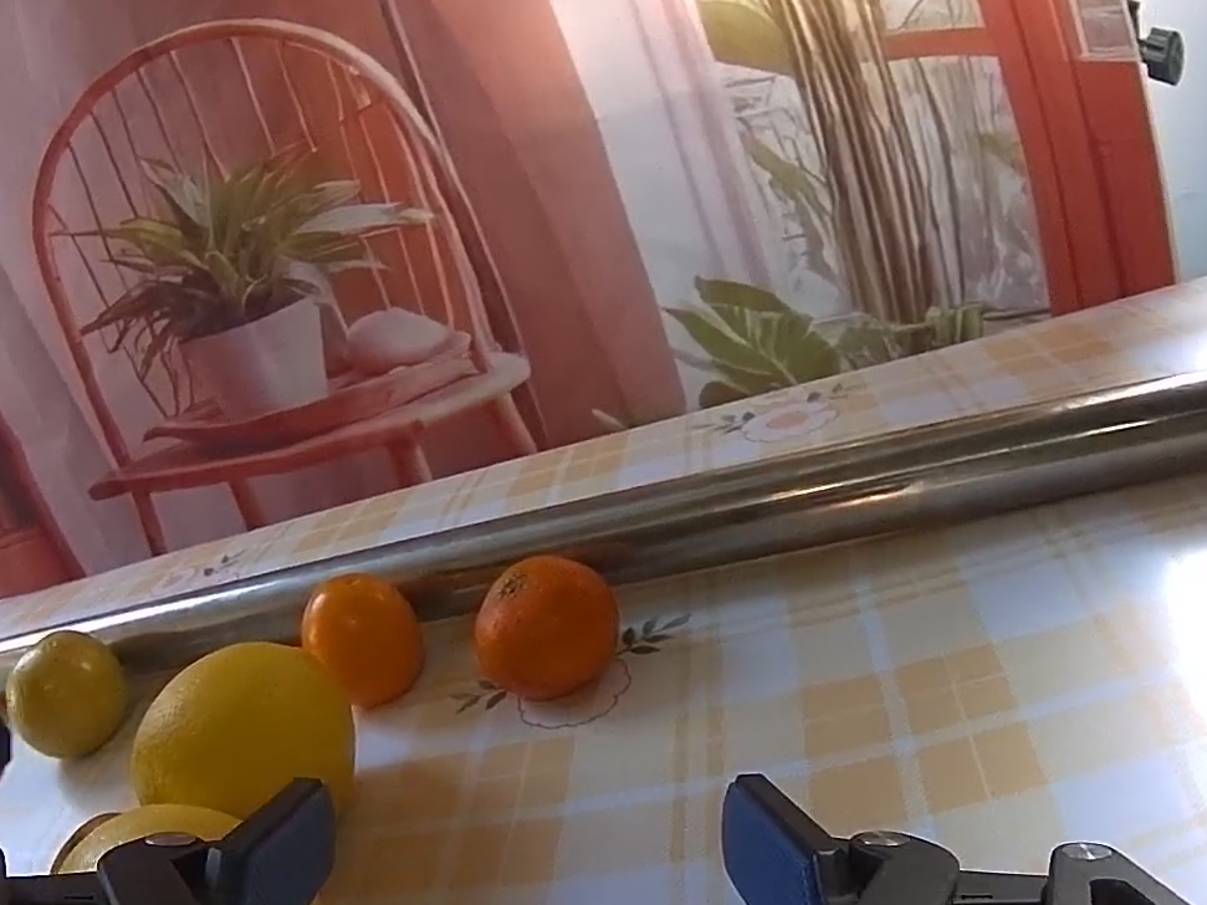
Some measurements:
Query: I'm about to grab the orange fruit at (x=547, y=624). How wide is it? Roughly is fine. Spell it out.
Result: four centimetres
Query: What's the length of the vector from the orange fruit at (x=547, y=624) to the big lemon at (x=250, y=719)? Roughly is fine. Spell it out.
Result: eight centimetres
